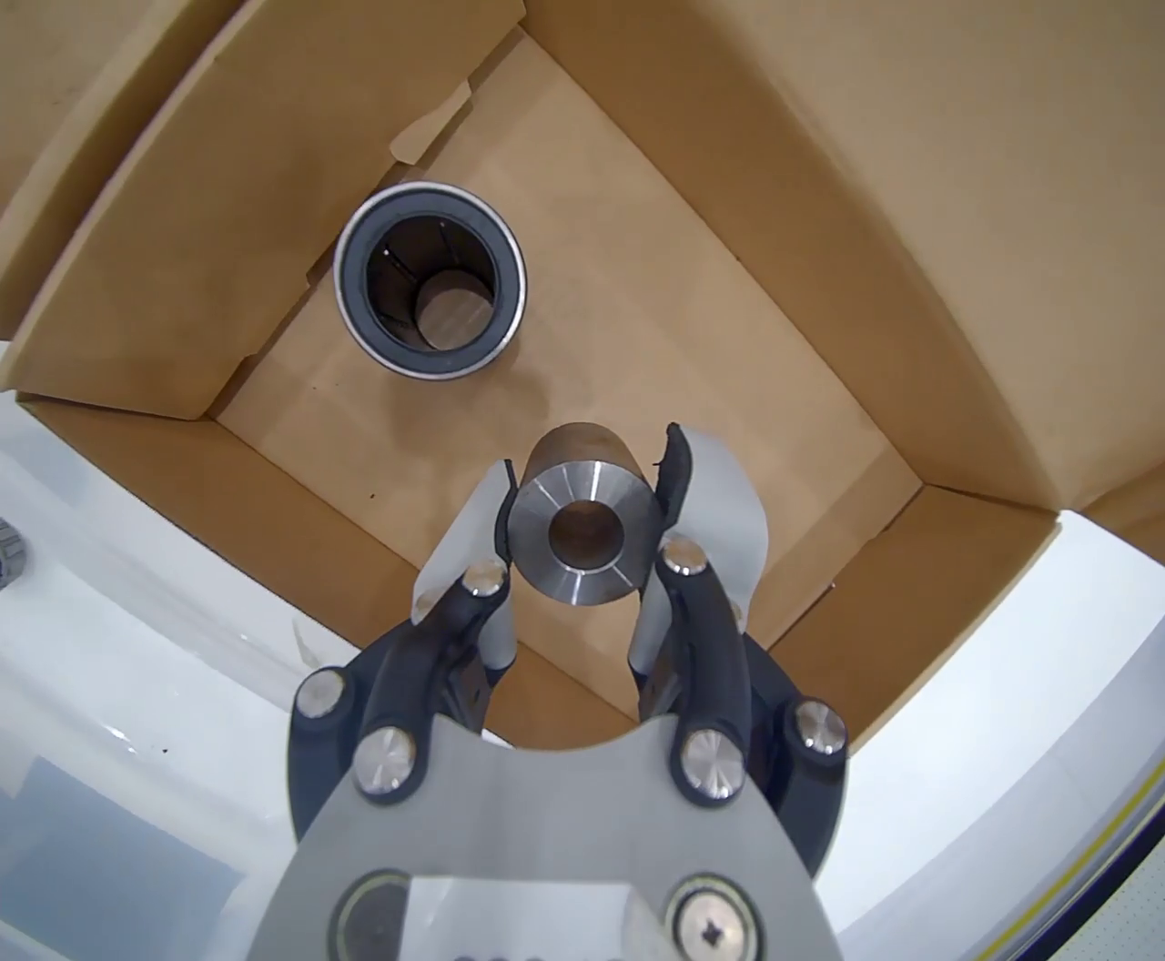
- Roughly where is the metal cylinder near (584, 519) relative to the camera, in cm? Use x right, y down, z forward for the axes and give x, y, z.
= (0.4, 1.5, 10.8)
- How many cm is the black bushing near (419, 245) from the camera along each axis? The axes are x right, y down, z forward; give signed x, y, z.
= (-4.6, -6.7, 13.4)
